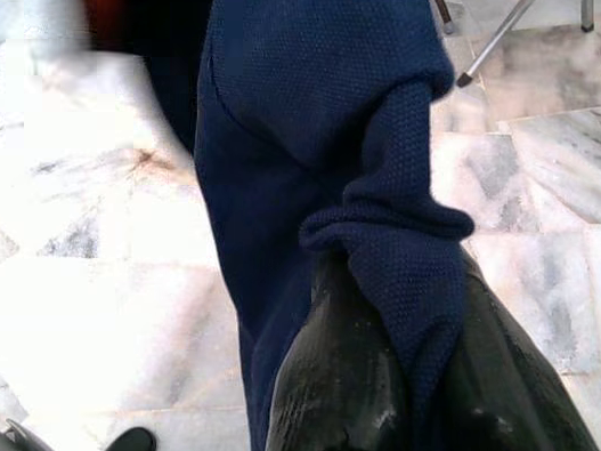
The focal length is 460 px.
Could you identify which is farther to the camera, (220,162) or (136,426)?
(136,426)

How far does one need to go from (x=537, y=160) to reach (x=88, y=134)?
0.995 metres

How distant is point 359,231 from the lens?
0.215 ft

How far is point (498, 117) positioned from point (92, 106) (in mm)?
941

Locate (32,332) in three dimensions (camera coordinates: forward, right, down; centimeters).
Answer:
(82.1, -47.2, 19.0)

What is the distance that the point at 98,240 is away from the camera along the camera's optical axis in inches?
35.97

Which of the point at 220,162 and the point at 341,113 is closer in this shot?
the point at 341,113

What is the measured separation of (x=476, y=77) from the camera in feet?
3.590

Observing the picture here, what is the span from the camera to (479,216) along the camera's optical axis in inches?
36.12

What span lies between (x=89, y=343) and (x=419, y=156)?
0.864 metres

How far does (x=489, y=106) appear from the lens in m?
1.068

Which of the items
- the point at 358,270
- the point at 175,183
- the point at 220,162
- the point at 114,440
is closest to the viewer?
the point at 358,270

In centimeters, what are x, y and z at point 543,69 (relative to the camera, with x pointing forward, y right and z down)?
(113.3, 60.8, -39.1)

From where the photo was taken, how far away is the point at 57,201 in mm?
961

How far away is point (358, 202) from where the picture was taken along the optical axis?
0.069 meters

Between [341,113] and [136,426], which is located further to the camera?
[136,426]

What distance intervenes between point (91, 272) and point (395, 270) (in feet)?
3.012

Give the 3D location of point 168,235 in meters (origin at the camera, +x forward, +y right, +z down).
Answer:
(0.914, -0.259, 0.021)

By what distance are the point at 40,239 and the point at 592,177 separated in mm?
1145

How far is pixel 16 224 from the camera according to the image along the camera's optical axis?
0.937 meters

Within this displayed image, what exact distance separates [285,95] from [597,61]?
4.486 ft

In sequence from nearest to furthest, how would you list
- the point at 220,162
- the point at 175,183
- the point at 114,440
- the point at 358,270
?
the point at 358,270
the point at 220,162
the point at 114,440
the point at 175,183

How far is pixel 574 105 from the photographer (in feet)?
3.503
